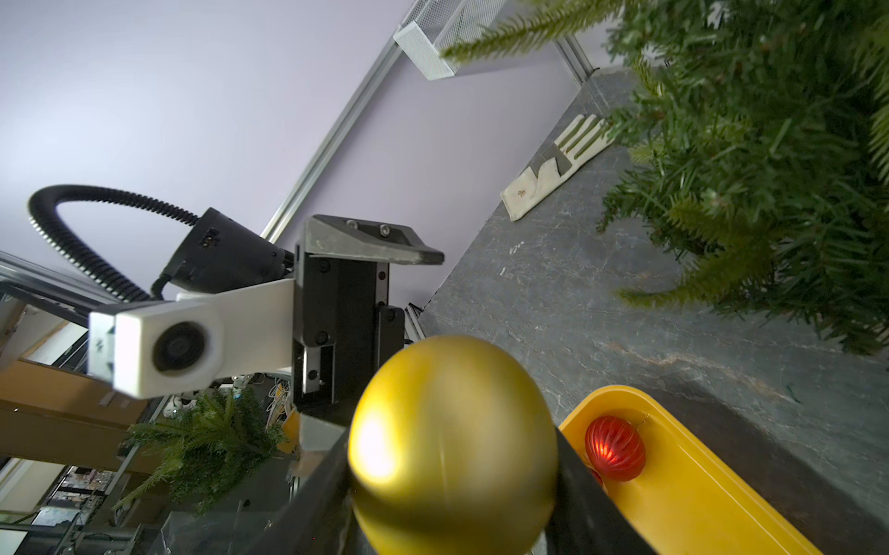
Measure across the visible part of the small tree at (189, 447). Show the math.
Actual size ≈ 19.0 cm
Edges: (176, 416), (215, 503)
Size in pixels = √((215 - 176)² + (503 - 416)²) = 95 px
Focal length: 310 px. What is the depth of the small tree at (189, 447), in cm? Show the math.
Distance from the camera = focal length · actual size / size in pixels = 310 · 19.0 / 95 = 62.0 cm
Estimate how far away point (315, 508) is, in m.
0.067
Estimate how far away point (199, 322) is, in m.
0.136
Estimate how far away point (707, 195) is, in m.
0.130
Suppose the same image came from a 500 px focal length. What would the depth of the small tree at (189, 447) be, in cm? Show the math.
Distance from the camera = focal length · actual size / size in pixels = 500 · 19.0 / 95 = 100.0 cm
